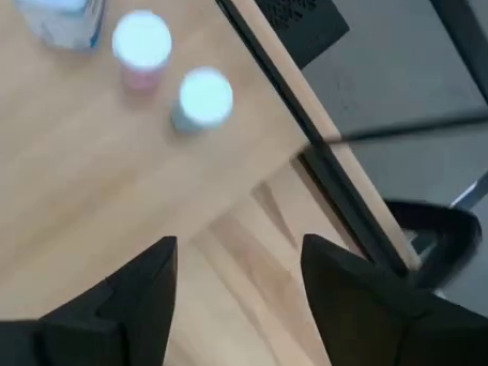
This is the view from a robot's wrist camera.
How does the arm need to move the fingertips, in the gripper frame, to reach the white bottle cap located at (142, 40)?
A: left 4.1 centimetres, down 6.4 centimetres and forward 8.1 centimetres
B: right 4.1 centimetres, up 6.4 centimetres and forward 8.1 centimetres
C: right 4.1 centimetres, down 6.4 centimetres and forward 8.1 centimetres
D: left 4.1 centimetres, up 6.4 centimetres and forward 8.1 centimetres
D
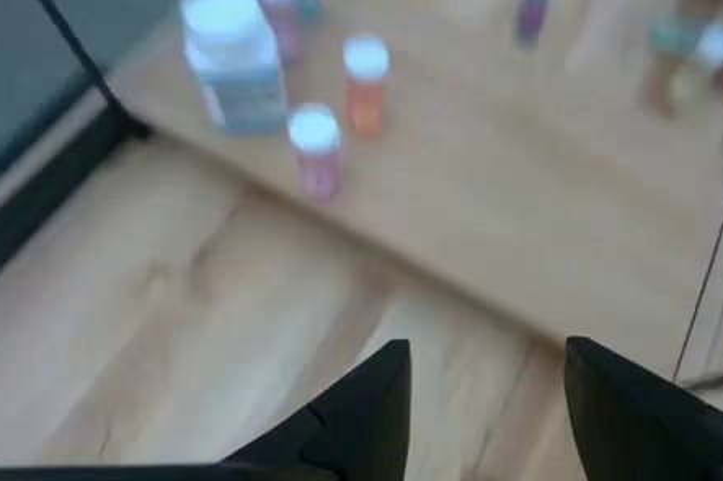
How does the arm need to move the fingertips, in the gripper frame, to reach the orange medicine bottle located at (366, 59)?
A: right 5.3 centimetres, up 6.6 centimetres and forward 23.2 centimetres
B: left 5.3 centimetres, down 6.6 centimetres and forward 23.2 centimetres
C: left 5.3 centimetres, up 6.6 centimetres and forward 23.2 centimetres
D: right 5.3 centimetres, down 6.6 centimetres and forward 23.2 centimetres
C
